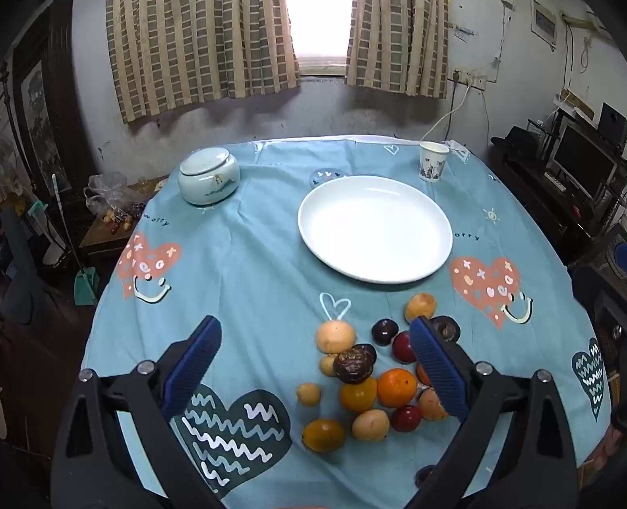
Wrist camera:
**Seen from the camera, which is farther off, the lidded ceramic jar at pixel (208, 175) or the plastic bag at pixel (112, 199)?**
I'd go with the plastic bag.

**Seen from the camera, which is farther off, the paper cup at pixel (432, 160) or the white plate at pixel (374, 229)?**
I'd go with the paper cup.

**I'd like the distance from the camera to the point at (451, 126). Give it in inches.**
Around 38.7 inches.

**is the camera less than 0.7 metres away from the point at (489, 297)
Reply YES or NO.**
YES

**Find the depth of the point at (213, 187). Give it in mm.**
Roughly 430 millimetres from the viewpoint.

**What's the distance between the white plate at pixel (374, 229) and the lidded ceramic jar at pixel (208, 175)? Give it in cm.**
Close to 32.1 centimetres.

